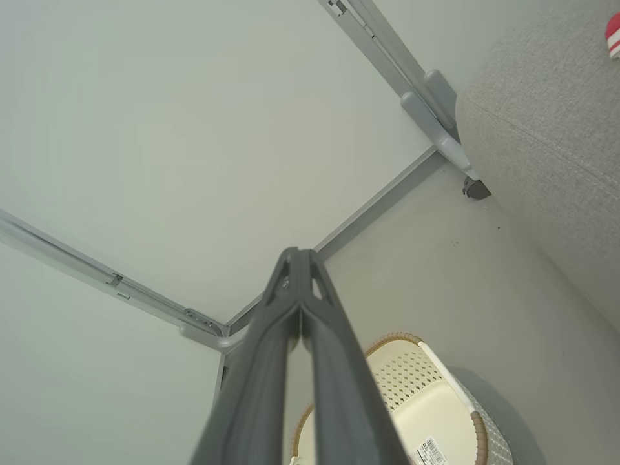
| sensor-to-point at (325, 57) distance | 0.705 metres. |
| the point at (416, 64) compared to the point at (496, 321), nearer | The point at (496, 321). |
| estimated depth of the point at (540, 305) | 0.525 metres. |
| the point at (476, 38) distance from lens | 0.705 metres. |
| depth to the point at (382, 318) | 0.752 metres. |
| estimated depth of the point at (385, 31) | 0.686 metres. |
